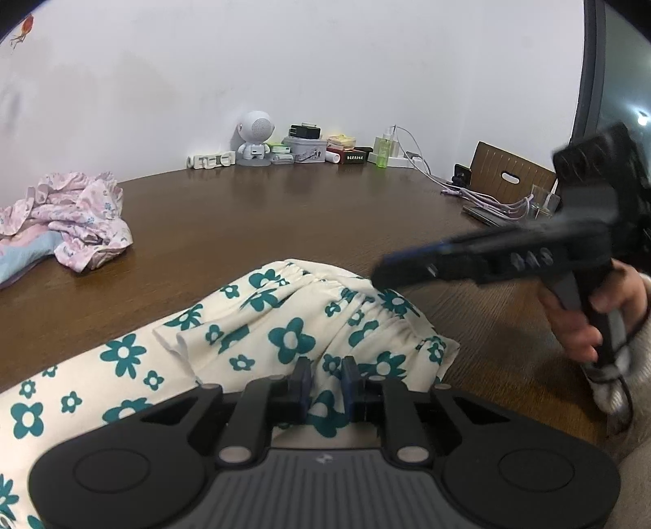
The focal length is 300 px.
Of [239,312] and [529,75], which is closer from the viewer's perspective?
[239,312]

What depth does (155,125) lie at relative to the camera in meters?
0.484

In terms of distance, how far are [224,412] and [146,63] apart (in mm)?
664

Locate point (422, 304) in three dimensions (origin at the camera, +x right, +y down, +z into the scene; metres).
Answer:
(0.089, 0.010, 0.265)

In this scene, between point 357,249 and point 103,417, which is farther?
point 357,249

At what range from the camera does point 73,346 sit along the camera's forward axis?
158 mm

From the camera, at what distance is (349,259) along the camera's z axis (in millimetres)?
317

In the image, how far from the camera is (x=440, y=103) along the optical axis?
111.6 cm

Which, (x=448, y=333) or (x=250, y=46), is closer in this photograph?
(x=448, y=333)

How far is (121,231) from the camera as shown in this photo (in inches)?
10.29

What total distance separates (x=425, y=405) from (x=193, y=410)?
0.070 m

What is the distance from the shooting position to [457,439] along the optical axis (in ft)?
0.212

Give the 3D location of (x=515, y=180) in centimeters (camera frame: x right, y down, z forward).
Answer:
(81.6, -48.4, 103.6)

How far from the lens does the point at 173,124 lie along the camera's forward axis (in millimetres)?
514

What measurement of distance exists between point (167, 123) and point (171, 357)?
0.578m

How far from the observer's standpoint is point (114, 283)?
0.735 ft

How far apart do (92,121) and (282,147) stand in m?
0.457
